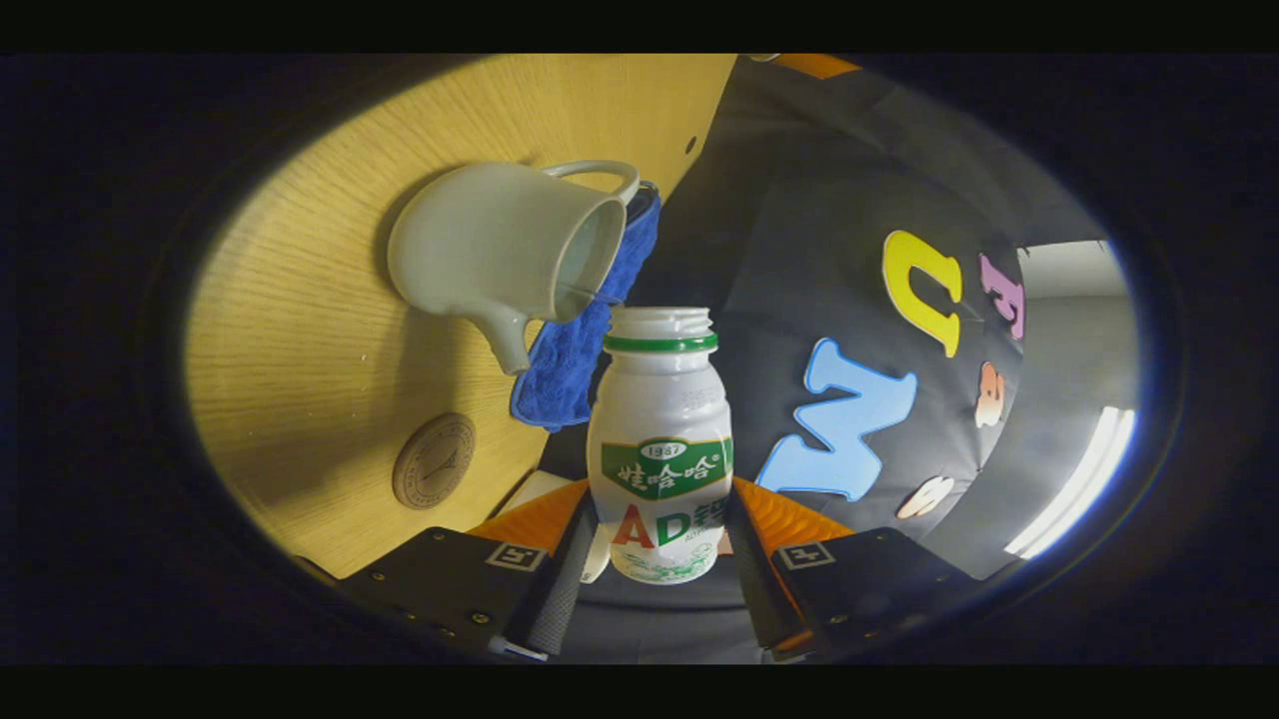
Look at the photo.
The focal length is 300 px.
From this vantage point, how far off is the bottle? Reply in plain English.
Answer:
Its depth is about 97 millimetres.
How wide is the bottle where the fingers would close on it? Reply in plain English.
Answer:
It's about 54 millimetres across.
